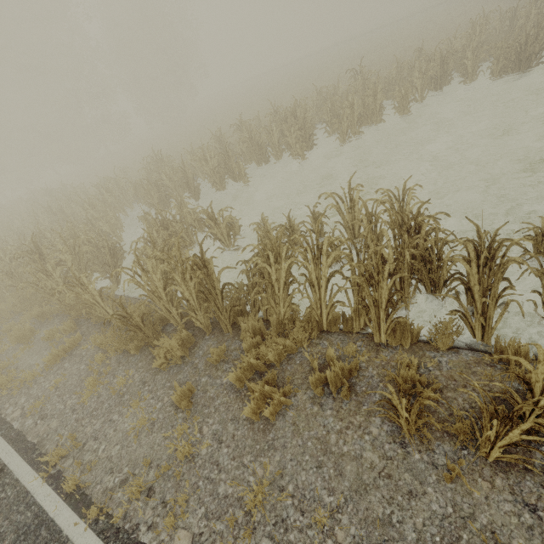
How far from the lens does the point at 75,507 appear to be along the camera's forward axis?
3.47 meters

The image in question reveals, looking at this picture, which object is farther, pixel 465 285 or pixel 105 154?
pixel 105 154

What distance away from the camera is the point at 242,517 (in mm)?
2920

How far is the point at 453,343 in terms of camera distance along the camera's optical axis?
3598mm

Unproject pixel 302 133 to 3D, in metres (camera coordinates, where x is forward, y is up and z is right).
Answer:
(11.27, 5.76, 1.25)

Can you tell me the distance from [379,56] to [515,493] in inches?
1057

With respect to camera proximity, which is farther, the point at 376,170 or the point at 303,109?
the point at 303,109

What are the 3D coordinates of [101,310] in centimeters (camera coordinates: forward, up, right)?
(623, -89, -391)

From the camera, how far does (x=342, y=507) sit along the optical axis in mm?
2703

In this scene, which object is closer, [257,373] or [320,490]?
[320,490]

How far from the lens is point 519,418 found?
2.75 metres

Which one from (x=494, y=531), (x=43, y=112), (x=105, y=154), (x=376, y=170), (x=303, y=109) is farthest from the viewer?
(x=105, y=154)

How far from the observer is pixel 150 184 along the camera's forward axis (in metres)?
11.6

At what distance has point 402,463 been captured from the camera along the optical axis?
280 centimetres

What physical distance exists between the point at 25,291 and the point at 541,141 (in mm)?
16282

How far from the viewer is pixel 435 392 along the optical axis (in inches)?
125

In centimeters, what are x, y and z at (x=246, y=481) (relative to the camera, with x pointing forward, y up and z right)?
(316, -243, -30)

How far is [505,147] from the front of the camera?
7.86 metres

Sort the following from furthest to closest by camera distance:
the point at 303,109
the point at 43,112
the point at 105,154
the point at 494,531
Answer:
the point at 105,154 > the point at 43,112 > the point at 303,109 > the point at 494,531

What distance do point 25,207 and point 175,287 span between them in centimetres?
2235

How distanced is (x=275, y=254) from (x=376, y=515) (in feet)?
11.2
